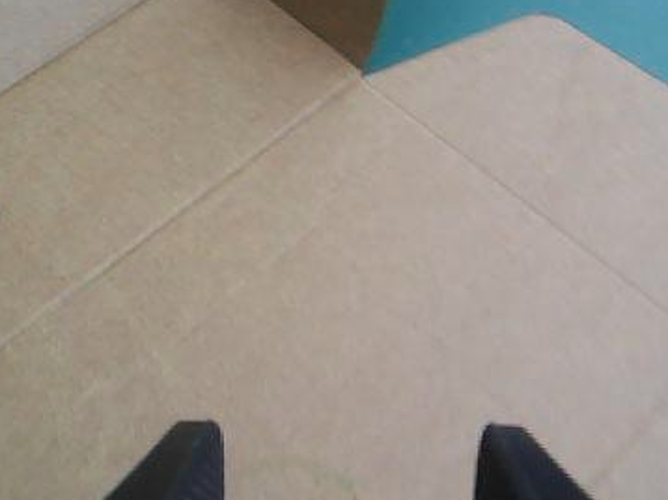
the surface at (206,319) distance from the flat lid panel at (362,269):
65 mm
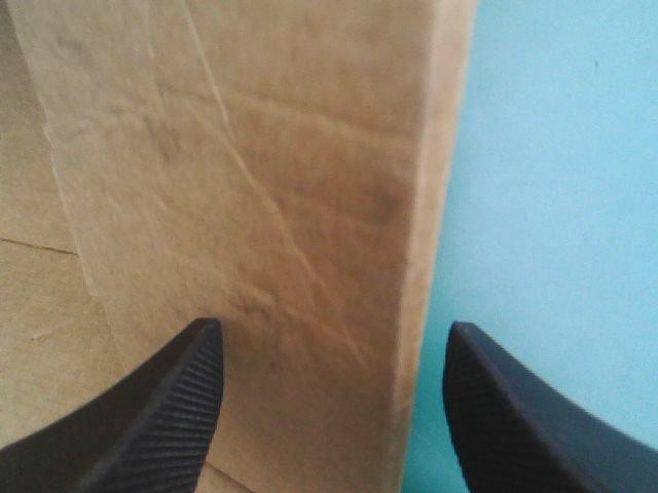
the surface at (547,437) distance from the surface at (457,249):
164 mm
